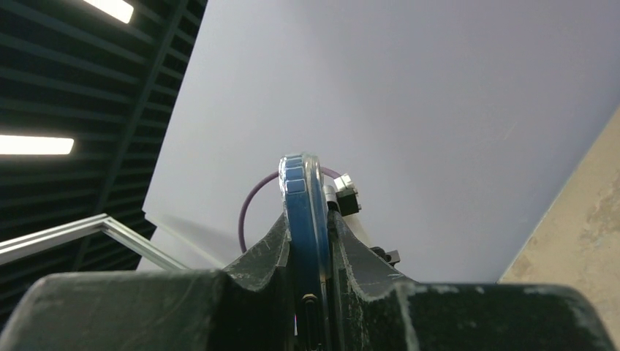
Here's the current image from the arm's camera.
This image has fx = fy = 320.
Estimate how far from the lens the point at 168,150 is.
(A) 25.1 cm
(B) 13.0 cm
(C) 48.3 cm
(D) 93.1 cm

(D)

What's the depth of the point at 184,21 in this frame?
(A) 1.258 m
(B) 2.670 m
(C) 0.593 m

(B)

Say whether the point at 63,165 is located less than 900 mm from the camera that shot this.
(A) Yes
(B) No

(B)

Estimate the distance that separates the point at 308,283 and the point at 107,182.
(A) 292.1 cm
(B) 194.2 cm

(A)

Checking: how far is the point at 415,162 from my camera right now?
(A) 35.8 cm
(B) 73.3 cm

(B)

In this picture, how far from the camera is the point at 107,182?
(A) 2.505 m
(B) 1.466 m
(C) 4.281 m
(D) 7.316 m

(A)

